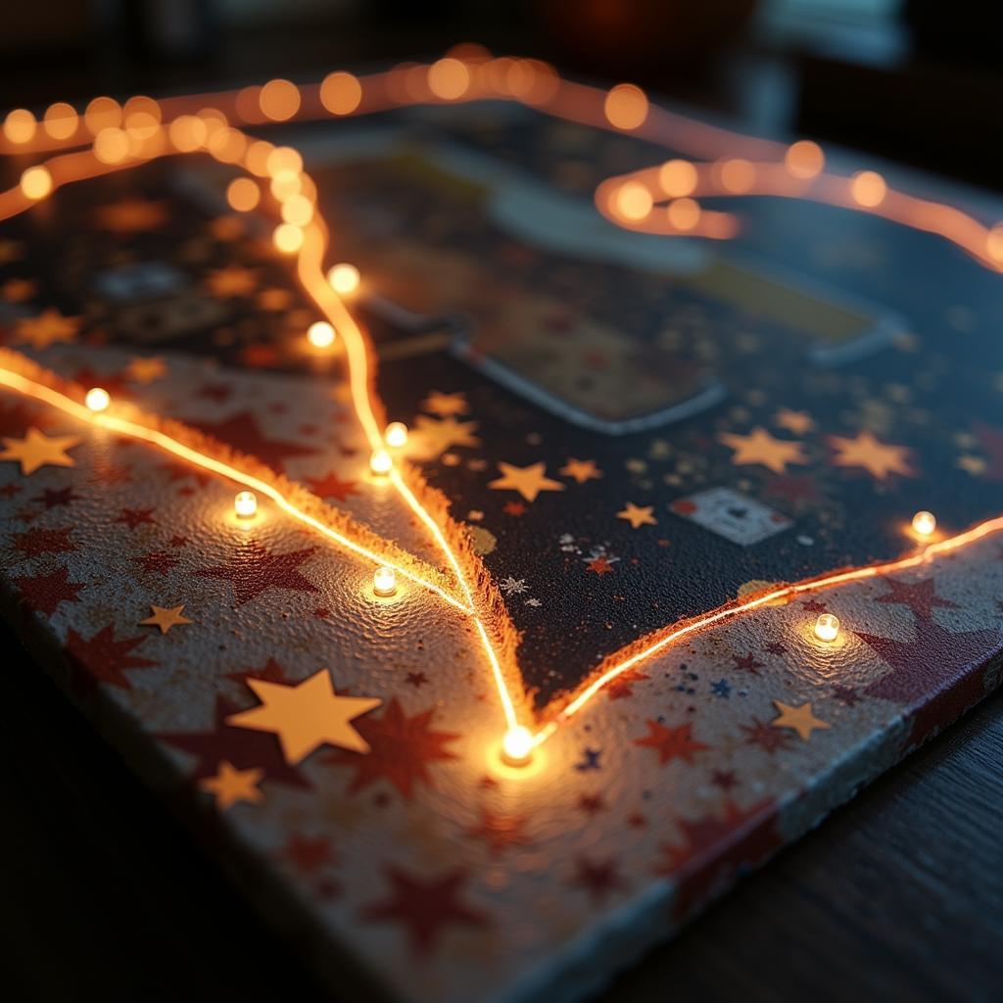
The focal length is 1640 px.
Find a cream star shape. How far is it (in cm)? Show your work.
Position in the image: (305, 715)
Edges: (231, 715), (377, 705)
Size in the image = √((377 - 231)² + (715 - 705)²) = 146 px
Actual size ≈ 2.5 cm
Depth = focal length × actual size / size in the image = 1640 × 2.5 / 146 = 28.1 cm
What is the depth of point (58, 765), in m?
0.28
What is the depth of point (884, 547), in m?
0.34
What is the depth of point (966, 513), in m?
0.35
